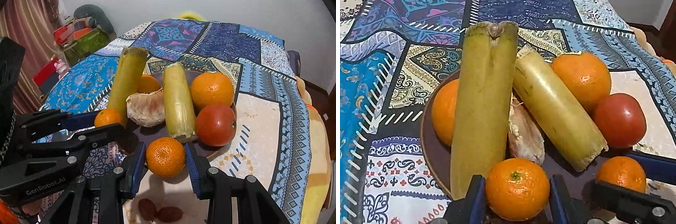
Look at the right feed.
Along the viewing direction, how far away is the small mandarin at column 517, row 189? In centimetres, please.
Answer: approximately 10.3 centimetres
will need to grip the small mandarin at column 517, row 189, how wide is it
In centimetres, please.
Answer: approximately 3.1 centimetres
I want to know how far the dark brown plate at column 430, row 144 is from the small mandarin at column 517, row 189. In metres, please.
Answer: approximately 0.098 metres
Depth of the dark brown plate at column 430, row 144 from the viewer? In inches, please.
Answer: approximately 6.7 inches
